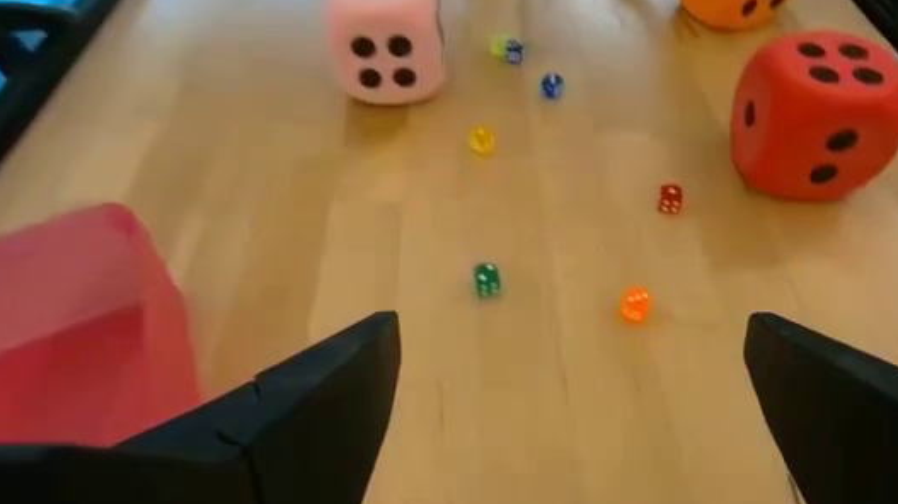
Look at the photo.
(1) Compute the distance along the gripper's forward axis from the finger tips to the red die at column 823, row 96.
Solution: ~25.0 centimeters
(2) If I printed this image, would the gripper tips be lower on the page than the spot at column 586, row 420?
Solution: no
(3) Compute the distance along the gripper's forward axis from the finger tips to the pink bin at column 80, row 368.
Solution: ~16.9 centimeters
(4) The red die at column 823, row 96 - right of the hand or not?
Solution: yes
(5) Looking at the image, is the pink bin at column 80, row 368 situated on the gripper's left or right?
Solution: left
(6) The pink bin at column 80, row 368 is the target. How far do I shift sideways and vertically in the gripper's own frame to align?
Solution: 25.8 centimeters to the left, then 11.9 centimeters down
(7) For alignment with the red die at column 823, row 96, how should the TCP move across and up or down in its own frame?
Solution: 17.7 centimeters to the right, then 2.4 centimeters up
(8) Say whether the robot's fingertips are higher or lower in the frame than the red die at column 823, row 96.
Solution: lower
